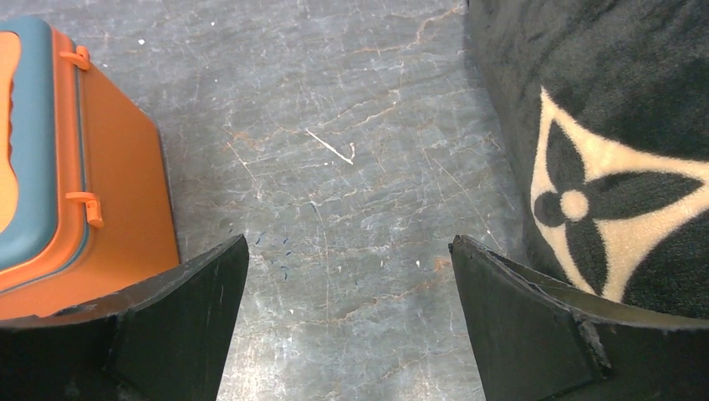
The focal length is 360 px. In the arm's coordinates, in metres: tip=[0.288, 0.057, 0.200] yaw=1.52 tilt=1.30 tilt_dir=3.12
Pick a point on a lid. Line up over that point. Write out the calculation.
Lid: at (28, 175)
Going straight down, the gripper lands at: (373, 304)
Offset right in the image ≈ -0.206 m
Offset up in the image ≈ 0.061 m
Image right, in the arm's axes = (cos(yaw), sin(yaw)) = (cos(1.52), sin(1.52)) = (0.051, 0.999)
Image up, in the arm's axes = (-sin(yaw), cos(yaw)) = (-0.999, 0.051)
Move = offset right × image right + offset up × image up = -0.206 × (0.051, 0.999) + 0.061 × (-0.999, 0.051) = (-0.071, -0.203) m
Target = tip + move = (0.288, 0.057) + (-0.071, -0.203) = (0.217, -0.146) m
Length of the move = √((-0.071)² + (-0.203)²) = 0.215 m
Lined up already (within 0.02 m)? 0.215 ≥ 0.02, so no
